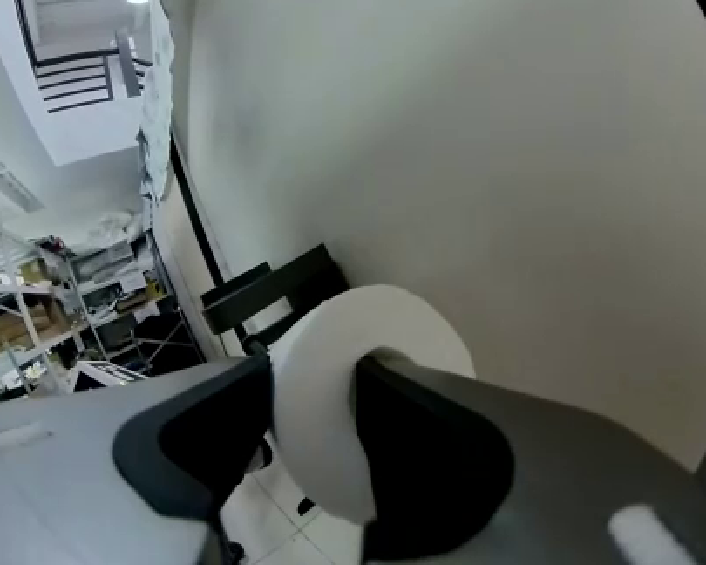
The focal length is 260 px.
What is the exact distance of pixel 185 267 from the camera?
45.79 inches

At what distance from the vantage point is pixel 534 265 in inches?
3.78

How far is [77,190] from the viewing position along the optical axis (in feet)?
5.70

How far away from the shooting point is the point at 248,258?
0.46 m

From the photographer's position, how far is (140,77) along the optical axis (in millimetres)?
1744

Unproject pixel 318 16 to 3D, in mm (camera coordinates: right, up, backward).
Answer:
(-15, 144, -98)

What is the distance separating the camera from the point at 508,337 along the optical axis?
12.2cm

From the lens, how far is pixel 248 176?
0.920ft

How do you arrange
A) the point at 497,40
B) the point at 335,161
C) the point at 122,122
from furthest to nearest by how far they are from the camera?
the point at 122,122 > the point at 335,161 > the point at 497,40

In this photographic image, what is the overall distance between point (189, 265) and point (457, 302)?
1205 mm

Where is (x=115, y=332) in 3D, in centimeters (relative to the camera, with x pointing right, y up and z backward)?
(-268.3, -71.3, -237.9)

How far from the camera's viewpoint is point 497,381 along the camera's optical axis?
139mm

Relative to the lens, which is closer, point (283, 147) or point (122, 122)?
point (283, 147)

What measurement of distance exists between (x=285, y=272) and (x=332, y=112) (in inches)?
4.37

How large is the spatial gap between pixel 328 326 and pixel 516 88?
0.350 feet

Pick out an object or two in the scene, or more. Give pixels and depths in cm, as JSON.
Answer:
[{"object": "roll", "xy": [333, 389], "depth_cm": 10.0}]

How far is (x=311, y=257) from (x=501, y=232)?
13.1 cm

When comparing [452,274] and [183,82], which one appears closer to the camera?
[452,274]
